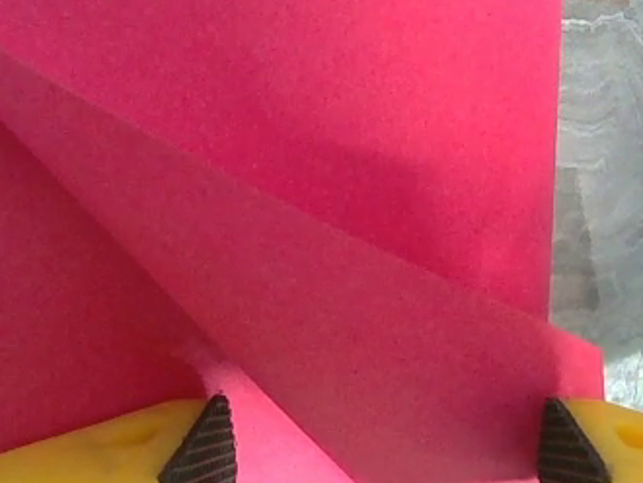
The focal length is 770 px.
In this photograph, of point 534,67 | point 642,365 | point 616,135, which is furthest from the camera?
point 642,365

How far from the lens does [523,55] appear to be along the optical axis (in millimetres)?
110

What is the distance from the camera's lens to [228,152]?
84 mm

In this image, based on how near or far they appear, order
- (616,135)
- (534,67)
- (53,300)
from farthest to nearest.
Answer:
(616,135)
(534,67)
(53,300)

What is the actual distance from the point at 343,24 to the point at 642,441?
56 millimetres

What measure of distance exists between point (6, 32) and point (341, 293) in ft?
0.148

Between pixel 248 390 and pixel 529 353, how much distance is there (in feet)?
0.112

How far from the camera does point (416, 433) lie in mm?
93

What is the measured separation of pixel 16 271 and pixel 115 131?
1.6cm

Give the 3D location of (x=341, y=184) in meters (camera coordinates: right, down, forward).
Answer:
(0.003, -0.007, 0.096)

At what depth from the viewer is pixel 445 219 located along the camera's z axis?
0.110 m

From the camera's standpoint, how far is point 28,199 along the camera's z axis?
0.238ft

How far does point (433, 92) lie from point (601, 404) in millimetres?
44

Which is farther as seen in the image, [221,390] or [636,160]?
[636,160]

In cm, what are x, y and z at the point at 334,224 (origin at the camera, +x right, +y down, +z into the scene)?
(0.2, -0.2, 9.8)

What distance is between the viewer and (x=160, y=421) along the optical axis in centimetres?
8.5

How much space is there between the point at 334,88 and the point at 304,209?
0.015 meters

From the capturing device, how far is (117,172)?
0.248 feet

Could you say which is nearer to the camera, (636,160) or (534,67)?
(534,67)

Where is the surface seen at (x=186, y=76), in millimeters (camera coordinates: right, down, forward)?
(-14, -17, 78)

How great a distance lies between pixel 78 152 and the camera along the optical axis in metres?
0.073

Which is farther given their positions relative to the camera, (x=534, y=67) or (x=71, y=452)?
(x=534, y=67)

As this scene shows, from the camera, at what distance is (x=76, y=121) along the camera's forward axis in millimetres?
72
